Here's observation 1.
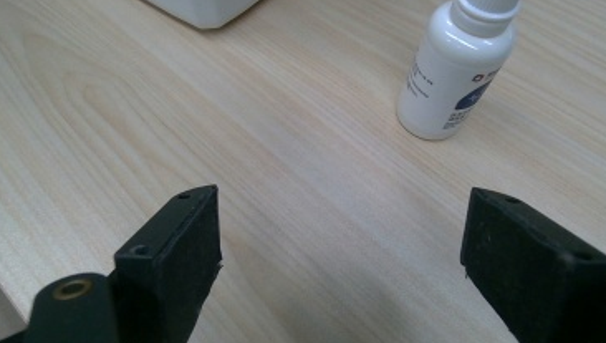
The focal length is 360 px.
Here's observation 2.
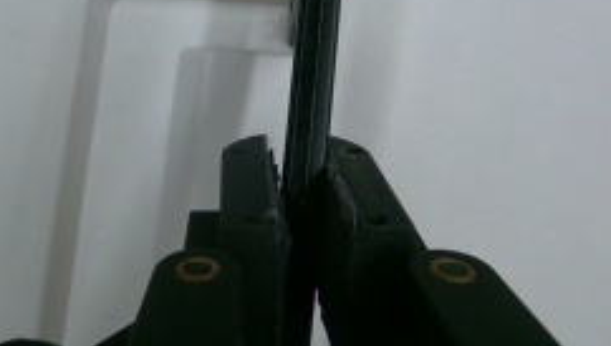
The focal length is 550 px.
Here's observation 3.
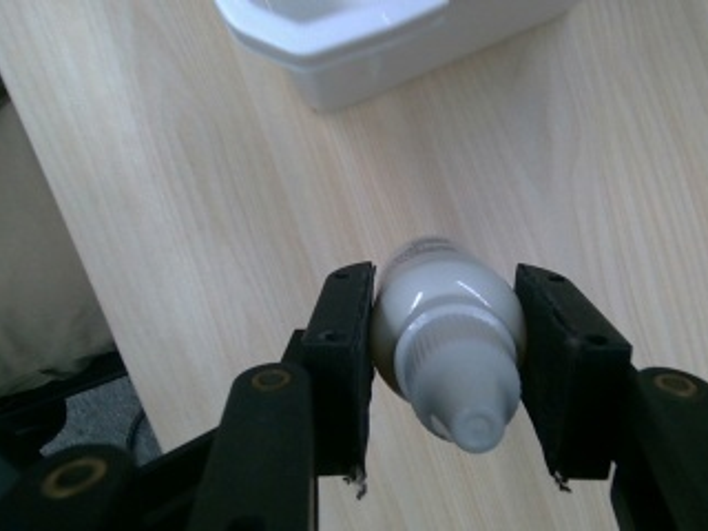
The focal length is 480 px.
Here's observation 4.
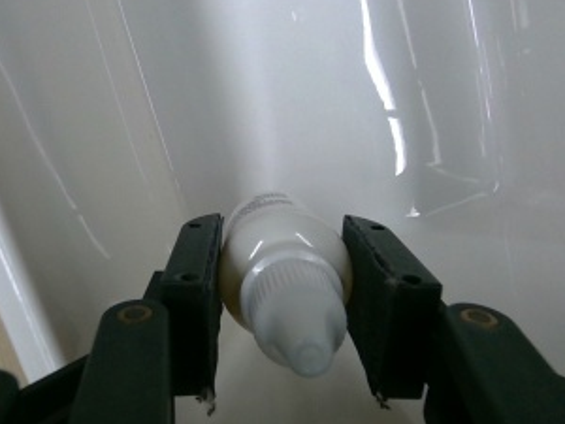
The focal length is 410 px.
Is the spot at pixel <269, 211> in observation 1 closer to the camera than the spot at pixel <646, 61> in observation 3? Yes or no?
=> yes
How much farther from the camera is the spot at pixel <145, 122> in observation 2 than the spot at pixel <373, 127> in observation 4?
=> 2.9 inches
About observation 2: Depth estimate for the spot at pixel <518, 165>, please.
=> approx. 11.4 inches
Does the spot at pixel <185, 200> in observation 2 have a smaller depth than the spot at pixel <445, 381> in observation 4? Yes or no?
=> no
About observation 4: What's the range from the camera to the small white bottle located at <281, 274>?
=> approx. 3.2 inches
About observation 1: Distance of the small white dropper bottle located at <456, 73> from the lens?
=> approx. 5.1 inches
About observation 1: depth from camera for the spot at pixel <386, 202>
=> approx. 5.9 inches
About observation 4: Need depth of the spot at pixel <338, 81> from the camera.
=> approx. 7.7 inches
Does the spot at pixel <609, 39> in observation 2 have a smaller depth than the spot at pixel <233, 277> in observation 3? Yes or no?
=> no
